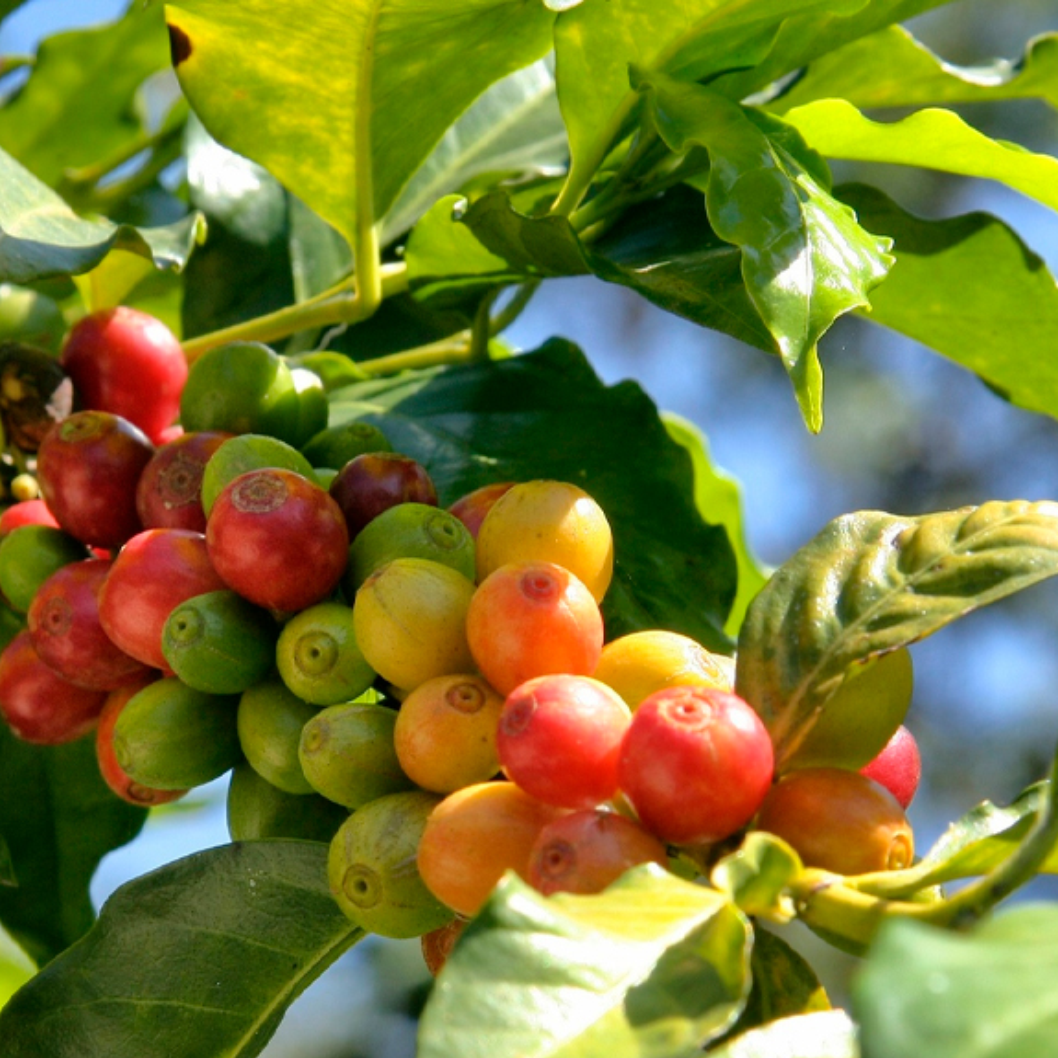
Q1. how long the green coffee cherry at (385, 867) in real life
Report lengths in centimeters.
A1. 1.3 centimeters

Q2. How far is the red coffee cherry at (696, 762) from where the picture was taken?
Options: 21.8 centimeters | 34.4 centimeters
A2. 21.8 centimeters

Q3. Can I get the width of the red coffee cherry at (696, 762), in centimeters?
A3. 1.4 centimeters

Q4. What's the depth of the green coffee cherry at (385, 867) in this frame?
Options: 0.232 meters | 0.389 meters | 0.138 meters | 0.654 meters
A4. 0.232 meters

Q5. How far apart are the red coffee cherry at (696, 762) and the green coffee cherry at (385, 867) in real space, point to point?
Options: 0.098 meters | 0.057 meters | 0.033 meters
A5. 0.033 meters

